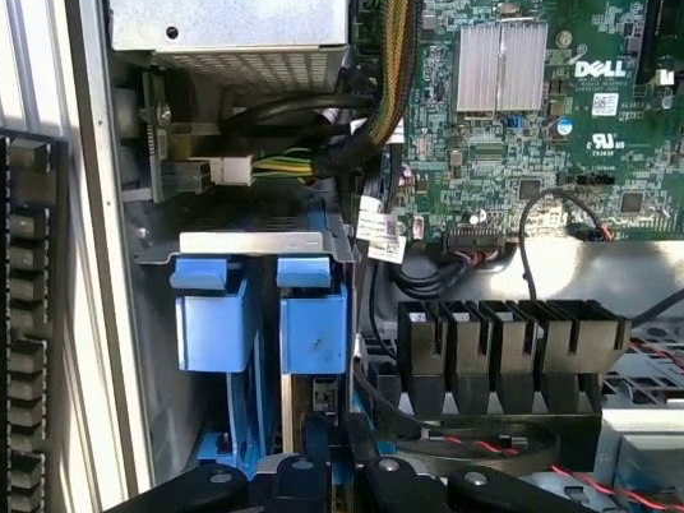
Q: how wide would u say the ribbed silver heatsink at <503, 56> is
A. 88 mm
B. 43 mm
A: B
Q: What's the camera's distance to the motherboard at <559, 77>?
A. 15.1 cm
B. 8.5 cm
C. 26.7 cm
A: C
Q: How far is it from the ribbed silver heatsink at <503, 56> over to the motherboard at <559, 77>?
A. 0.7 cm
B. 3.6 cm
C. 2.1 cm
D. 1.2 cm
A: B
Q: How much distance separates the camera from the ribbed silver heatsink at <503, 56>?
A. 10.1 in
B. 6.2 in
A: A
